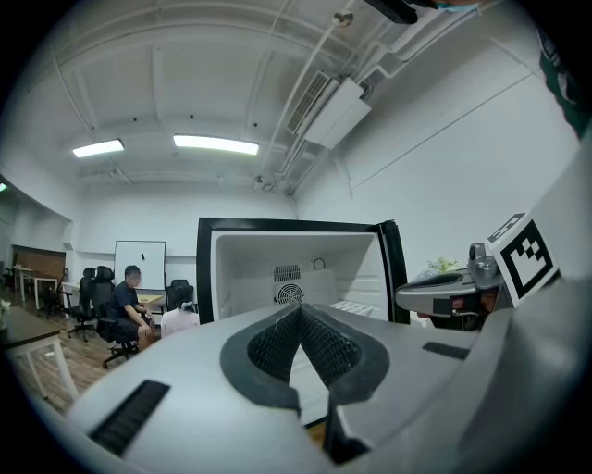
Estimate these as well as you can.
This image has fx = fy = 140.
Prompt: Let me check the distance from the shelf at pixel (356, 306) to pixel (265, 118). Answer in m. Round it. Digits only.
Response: 2.6

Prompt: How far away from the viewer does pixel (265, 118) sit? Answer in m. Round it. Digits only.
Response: 1.8

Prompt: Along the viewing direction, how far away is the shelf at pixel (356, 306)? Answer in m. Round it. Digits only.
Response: 0.4

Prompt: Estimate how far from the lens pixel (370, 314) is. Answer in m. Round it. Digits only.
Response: 0.3

